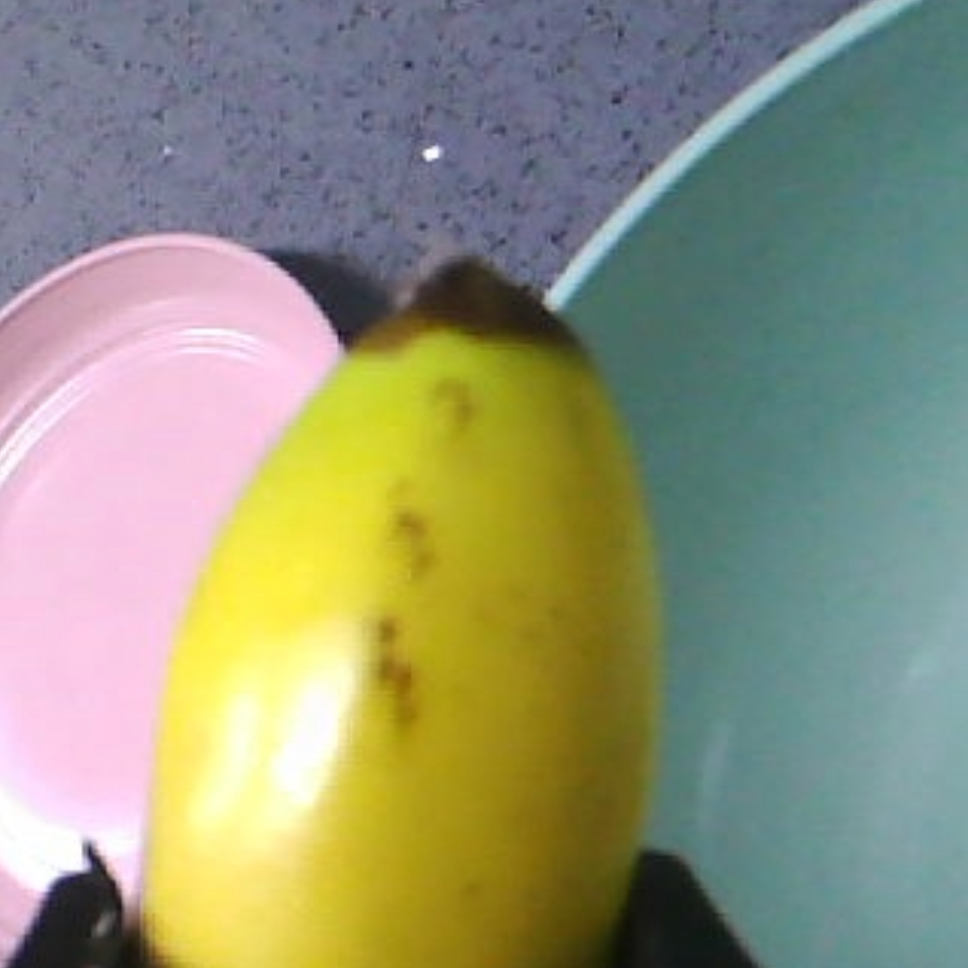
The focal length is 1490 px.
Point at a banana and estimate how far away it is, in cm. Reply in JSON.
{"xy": [406, 710], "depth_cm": 8.4}
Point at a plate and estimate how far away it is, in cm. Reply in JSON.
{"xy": [28, 543], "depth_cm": 40.6}
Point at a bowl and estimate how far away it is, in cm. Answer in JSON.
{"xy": [920, 324], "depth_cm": 21.6}
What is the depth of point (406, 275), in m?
0.35
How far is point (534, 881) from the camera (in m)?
0.09
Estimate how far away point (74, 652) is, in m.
0.38
